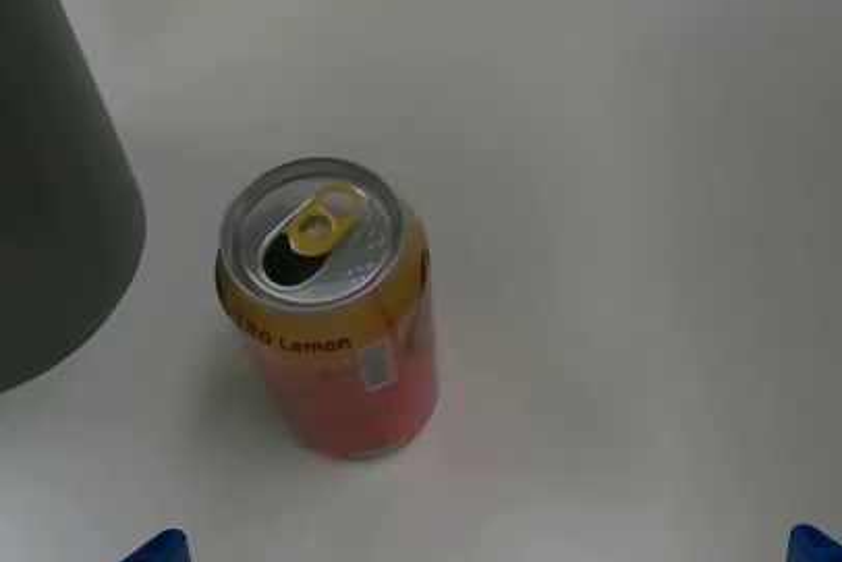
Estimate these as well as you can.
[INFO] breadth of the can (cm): 6.2
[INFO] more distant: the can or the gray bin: gray bin
